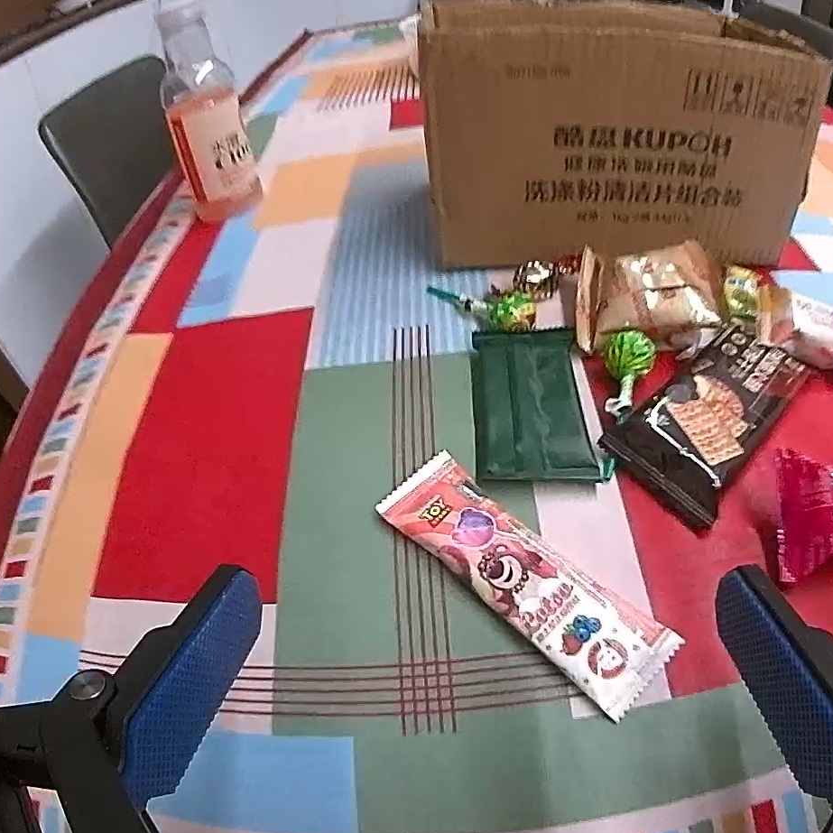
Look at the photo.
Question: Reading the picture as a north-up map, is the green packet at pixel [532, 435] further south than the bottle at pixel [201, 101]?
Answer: Yes.

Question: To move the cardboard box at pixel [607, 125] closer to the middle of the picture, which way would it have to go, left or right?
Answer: Left.

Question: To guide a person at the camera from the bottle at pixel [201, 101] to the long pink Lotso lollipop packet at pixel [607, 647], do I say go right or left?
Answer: Right.

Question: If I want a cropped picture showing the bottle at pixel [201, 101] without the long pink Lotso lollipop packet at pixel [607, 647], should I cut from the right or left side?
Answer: Right.

